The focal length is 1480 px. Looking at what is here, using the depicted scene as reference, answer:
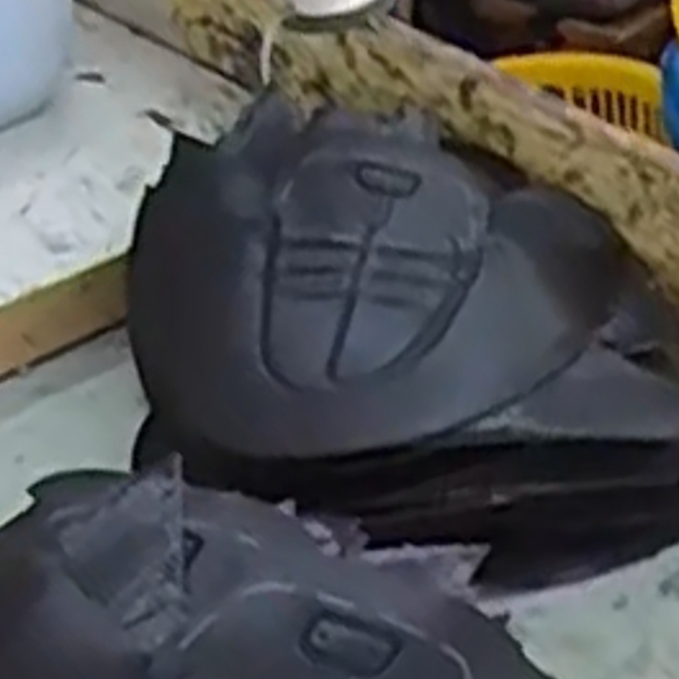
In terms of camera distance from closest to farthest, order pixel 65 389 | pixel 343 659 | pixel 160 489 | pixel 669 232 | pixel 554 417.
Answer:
1. pixel 343 659
2. pixel 160 489
3. pixel 554 417
4. pixel 669 232
5. pixel 65 389

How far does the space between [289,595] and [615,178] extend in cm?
27.0

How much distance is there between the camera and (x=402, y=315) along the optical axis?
0.58m

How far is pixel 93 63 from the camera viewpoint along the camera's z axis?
813 millimetres

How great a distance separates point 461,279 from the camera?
596 millimetres

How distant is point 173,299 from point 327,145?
0.308 feet

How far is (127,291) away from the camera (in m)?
0.69

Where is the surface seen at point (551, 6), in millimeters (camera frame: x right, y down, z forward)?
(203, -321, 1484)

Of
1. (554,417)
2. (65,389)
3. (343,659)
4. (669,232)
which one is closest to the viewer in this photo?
(343,659)

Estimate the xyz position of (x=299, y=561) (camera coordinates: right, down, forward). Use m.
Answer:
(-0.012, 0.067, 0.447)

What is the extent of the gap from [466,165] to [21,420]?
8.91 inches

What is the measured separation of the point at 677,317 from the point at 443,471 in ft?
0.50

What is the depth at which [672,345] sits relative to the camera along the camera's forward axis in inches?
25.31

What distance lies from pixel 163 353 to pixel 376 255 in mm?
102

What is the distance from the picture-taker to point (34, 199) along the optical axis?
713 millimetres

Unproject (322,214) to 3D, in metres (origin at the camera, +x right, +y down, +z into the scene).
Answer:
(-0.007, -0.051, 0.616)

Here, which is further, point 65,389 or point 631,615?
point 65,389

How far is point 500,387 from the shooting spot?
57.2cm

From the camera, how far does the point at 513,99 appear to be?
26.21 inches

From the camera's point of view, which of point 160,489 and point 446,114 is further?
point 446,114

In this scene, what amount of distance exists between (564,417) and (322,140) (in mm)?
181

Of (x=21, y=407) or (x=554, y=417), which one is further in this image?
(x=21, y=407)

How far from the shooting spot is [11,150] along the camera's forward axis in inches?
29.62
